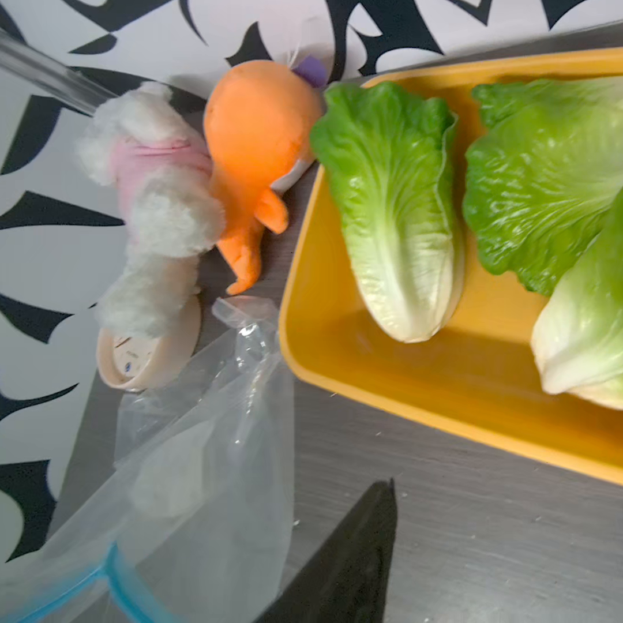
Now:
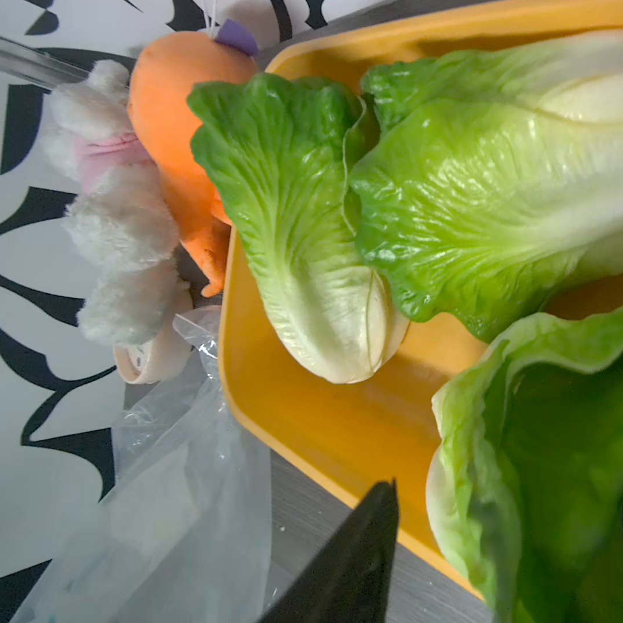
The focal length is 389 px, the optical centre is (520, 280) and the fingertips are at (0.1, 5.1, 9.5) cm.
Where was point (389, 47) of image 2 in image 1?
[476, 78]
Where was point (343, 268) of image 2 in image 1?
[429, 233]
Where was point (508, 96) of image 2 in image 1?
[590, 102]
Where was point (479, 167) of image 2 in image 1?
[571, 145]
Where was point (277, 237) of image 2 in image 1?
[387, 200]
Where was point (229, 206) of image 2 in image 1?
[342, 179]
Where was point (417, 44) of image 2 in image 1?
[500, 77]
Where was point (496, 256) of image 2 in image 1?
[575, 209]
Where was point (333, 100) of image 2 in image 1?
[438, 105]
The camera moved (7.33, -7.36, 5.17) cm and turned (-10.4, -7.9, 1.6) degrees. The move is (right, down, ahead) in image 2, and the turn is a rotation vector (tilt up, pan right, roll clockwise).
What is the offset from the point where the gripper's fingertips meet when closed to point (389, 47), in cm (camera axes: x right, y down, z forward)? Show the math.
In image 1: (476, 78)
Lens distortion: small
Corrected for the turn = (476, 78) rotated by (10.4, 7.9, -1.6) degrees = (521, -19)
Parallax in x = 521 - 389 = 132 px
Pixels from centre = 521 - 520 = 1 px
Depth = (focal length * move right - pixels from centre * move ahead) / parallax = (389 * 7.33 - 1 * 5.17) / 132 = (2851.37 - 5.17) / 132 = 2846.2 / 132 = 21.6 cm
Right of the camera: about -7.2 cm
Down from the camera: about -12.1 cm
Offset = (right, down, depth) - fingertips = (-7.2, -12.1, 21.6) - (0.1, 5.1, 9.5) = (-7.3, -17.2, 12.1) cm
Between the fingers? no
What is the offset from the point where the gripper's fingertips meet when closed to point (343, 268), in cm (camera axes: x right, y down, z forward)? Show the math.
In image 1: (429, 233)
Lens distortion: small
Corrected for the turn = (429, 233) rotated by (10.4, 7.9, -1.6) degrees = (480, 163)
Parallax in x = 480 - 343 = 137 px
Pixels from centre = 480 - 520 = -40 px
Depth = (focal length * move right - pixels from centre * move ahead) / parallax = (389 * 7.33 - (-40) * 5.17) / 137 = (2851.37 - (-206.8)) / 137 = 3058.17 / 137 = 22.3 cm
Right of the camera = (x - centre x) * depth / focal length = (343 - 520) * 22.3 / 389 = -10.1 cm
Down from the camera = (y - centre y) * depth / focal length = (268 - 280) * 22.3 / 389 = -0.7 cm
Offset = (right, down, depth) - fingertips = (-10.1, -0.7, 22.3) - (0.1, 5.1, 9.5) = (-10.2, -5.8, 12.8) cm
Between the fingers? no
